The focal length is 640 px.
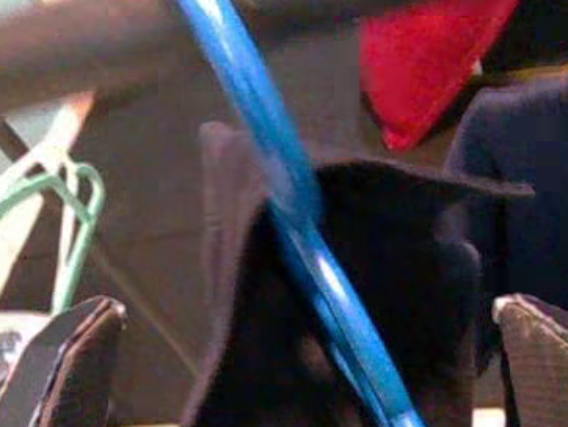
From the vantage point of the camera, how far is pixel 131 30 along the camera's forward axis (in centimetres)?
11.4

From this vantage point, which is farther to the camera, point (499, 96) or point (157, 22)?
point (499, 96)

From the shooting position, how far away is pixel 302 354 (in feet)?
0.41

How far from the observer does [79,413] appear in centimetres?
8.6

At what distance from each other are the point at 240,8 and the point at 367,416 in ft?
0.27

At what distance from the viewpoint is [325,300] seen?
0.11 meters

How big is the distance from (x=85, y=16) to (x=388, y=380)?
8.7 cm

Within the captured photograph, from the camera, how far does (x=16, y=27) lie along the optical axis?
4.73 inches

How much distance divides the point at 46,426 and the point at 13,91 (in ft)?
0.24

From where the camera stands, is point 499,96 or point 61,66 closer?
point 61,66

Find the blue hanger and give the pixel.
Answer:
(298, 201)

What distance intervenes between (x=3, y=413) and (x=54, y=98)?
0.07 m

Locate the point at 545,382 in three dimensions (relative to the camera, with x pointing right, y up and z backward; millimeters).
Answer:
(39, -25, -96)

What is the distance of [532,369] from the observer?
100 millimetres

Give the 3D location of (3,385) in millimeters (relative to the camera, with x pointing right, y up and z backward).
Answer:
(-37, -23, -82)

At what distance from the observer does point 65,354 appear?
0.09 metres

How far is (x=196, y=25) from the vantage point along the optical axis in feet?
0.35
